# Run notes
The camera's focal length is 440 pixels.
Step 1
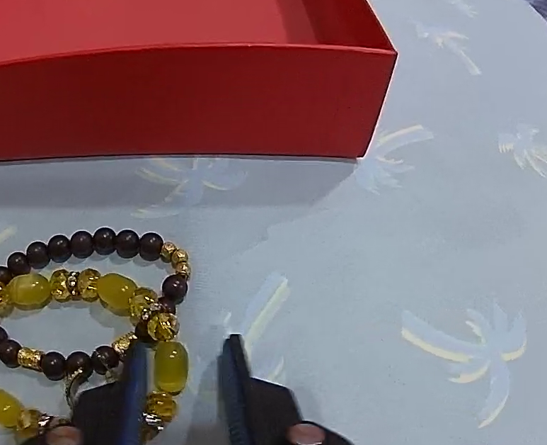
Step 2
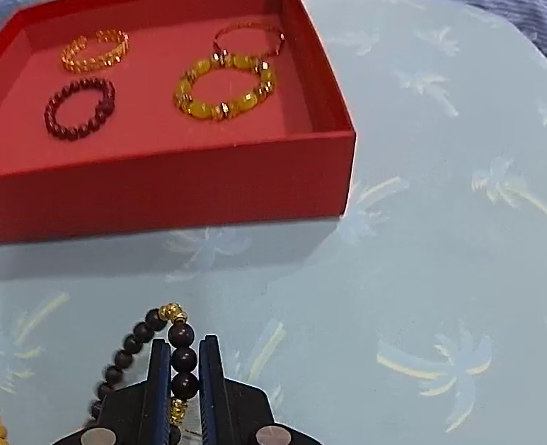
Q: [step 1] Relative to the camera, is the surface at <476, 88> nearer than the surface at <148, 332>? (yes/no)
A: No
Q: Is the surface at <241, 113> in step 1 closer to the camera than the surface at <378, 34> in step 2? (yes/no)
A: Yes
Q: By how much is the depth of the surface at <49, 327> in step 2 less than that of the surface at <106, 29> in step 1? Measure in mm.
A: 45 millimetres
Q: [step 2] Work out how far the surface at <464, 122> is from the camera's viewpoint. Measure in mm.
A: 259 millimetres
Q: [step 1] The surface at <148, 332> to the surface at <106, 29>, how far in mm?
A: 184 millimetres
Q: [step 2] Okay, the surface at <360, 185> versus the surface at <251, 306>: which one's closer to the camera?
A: The surface at <251, 306>
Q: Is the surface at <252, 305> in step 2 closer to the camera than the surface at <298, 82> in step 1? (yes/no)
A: No
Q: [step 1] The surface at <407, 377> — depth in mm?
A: 128 millimetres
